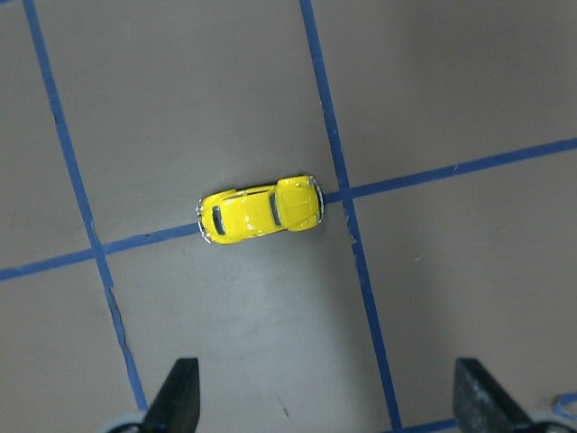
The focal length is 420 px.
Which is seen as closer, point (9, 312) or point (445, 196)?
point (445, 196)

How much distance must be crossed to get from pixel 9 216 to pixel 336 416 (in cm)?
33.0

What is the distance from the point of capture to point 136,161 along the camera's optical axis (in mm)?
346

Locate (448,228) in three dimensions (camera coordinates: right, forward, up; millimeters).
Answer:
(129, 343, -9)

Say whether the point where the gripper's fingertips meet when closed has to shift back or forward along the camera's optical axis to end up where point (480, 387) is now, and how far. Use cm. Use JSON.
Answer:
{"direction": "back", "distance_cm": 3.5}

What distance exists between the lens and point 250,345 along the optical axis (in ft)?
1.183

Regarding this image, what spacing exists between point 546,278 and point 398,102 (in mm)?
190

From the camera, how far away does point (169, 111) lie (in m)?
0.341

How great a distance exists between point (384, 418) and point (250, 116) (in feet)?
0.923

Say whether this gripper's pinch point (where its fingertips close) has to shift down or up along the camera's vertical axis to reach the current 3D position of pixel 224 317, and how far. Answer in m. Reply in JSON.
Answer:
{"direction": "down", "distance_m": 0.027}

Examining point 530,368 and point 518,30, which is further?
point 530,368

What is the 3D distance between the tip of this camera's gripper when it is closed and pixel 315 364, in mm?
212

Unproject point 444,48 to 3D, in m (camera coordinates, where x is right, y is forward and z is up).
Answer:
(0.120, 0.327, 0.133)

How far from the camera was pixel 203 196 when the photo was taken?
0.347 metres

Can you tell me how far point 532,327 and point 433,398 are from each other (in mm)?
103

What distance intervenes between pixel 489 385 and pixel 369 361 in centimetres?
24.6

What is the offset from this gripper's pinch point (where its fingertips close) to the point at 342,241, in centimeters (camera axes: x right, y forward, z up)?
(3.0, 18.7, 3.8)

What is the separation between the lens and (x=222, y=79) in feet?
1.104

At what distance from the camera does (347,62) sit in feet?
1.086

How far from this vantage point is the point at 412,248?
1.134 feet

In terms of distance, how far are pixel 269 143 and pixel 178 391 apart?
24.6cm

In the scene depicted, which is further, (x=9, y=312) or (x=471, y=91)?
(x=9, y=312)

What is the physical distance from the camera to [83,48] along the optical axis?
1.108 feet

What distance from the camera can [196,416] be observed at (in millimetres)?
142

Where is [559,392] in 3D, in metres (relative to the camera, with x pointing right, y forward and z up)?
(0.229, 0.354, -0.149)
